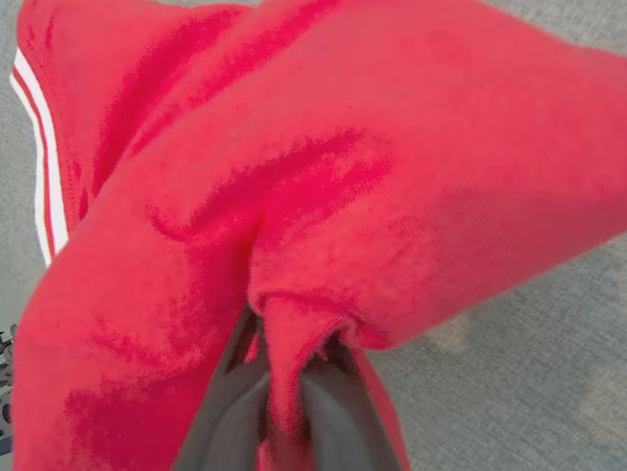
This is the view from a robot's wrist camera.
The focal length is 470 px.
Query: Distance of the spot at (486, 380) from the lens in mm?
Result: 149
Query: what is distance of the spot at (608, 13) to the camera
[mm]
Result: 139
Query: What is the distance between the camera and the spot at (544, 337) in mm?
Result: 143
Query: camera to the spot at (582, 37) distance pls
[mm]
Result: 141
